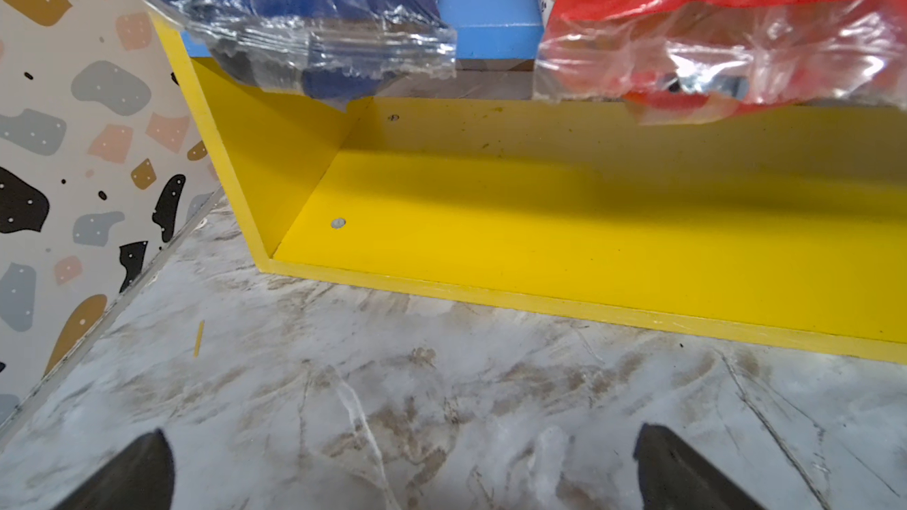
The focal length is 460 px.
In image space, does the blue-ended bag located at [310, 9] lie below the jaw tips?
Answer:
No
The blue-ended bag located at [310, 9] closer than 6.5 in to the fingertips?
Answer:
Yes
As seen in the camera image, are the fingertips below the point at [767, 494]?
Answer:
No
